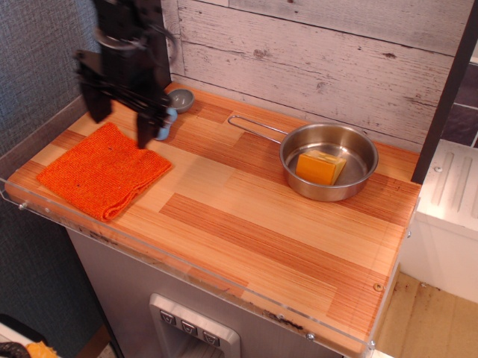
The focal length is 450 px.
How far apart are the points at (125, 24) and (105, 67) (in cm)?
5.3
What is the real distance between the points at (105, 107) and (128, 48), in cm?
10.8
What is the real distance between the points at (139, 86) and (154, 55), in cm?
3.2
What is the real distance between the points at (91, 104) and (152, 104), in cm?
6.8
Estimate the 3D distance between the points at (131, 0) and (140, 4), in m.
0.012
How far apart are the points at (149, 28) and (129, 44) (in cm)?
3.2
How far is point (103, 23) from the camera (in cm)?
35.7
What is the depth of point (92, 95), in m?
0.425
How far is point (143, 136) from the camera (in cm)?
42.3
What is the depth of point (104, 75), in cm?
39.9
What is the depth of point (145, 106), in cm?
40.7
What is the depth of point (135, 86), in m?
0.401
